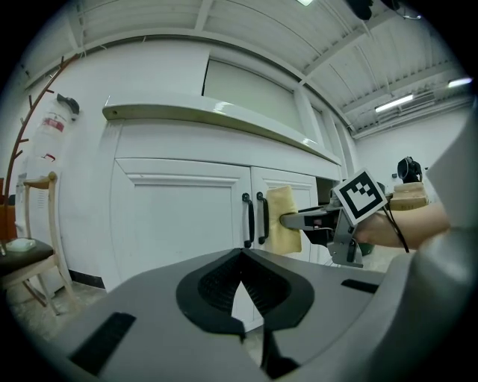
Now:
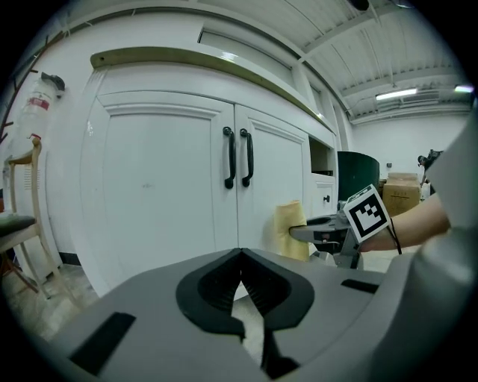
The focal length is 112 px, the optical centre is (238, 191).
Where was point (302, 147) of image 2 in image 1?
[310, 192]
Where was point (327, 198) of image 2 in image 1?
hidden
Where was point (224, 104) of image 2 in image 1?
[242, 169]
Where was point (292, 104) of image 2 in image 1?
[300, 149]
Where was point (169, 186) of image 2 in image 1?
[198, 252]
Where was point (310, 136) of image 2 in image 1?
[317, 177]
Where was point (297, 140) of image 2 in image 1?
[306, 187]
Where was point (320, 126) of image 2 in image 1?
[325, 163]
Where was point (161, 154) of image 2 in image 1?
[189, 225]
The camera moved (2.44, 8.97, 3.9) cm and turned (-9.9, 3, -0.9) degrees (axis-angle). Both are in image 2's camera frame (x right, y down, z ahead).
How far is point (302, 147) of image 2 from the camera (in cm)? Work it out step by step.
Same point in image 1: (310, 192)
Lens distortion: too large to triangulate
Estimated depth ≈ 32.8 cm
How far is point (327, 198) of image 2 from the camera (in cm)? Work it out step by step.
Same point in image 1: hidden, so can't triangulate
Estimated depth ≈ 41.1 cm
